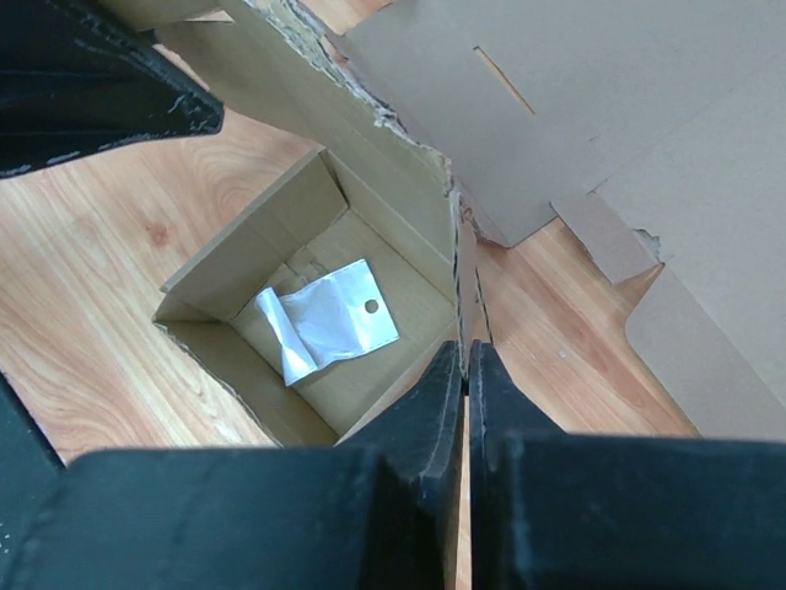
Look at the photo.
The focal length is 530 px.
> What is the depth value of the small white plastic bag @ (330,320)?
0.301 m
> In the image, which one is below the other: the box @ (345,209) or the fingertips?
the fingertips
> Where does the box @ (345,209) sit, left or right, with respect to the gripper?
left
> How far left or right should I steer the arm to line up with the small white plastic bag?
0.071 m left
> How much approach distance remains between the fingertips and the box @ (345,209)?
0.157 m
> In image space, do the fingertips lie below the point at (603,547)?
no
